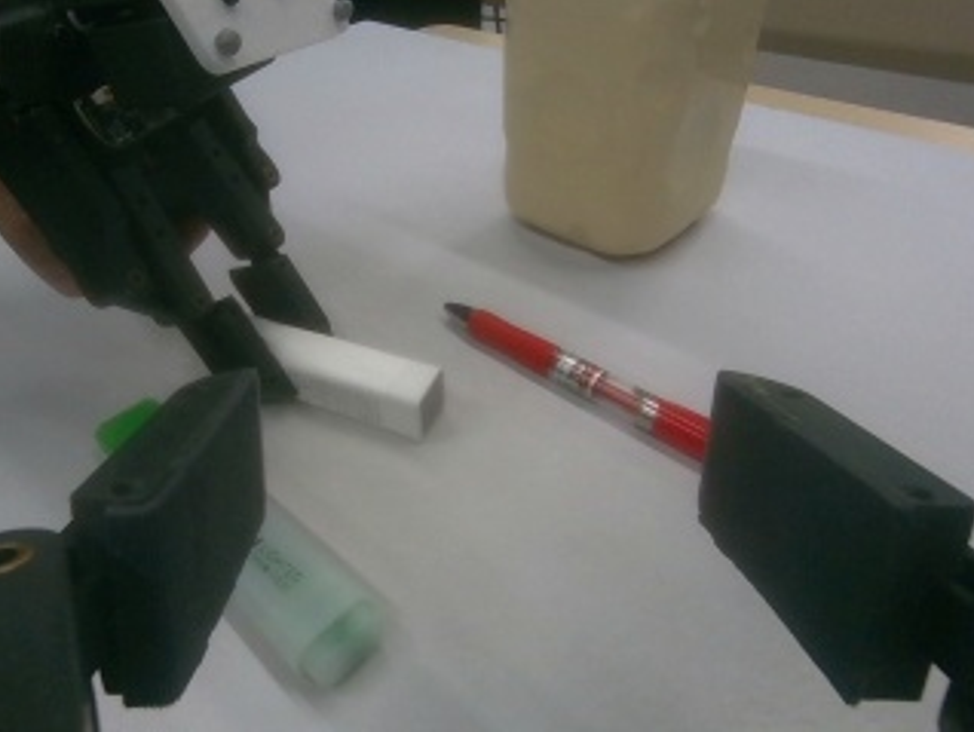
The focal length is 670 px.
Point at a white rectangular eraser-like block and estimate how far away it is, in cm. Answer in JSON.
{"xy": [356, 381], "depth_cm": 22.1}
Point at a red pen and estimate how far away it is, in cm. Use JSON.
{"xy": [669, 421], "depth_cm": 21.1}
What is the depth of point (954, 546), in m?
0.065
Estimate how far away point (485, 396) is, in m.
0.238
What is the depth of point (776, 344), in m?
0.249
